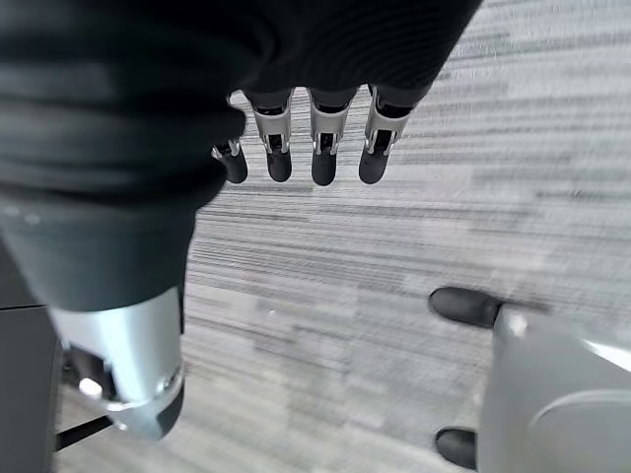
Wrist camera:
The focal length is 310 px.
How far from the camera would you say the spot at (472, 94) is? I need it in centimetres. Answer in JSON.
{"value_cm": 55.4}
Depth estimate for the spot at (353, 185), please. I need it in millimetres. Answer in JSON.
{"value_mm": 640}
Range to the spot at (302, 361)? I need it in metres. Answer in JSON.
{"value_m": 0.674}
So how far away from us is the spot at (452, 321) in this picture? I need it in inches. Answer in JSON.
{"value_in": 21.6}
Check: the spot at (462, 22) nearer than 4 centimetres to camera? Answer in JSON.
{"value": false}
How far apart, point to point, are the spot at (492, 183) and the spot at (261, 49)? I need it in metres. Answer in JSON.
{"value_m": 0.585}
